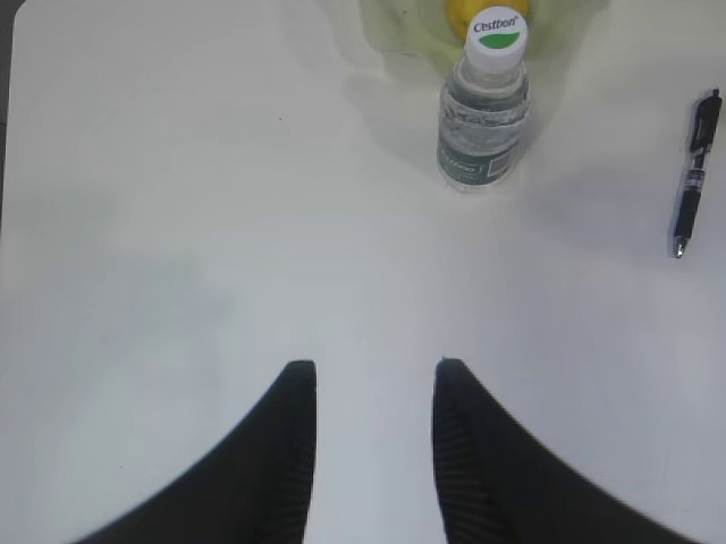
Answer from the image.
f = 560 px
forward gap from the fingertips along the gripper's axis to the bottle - 241 millimeters
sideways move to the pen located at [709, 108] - 270 millimeters right
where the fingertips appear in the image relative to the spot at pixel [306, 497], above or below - above
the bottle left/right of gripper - right
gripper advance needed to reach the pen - 358 millimeters
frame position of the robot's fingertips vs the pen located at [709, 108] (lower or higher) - lower
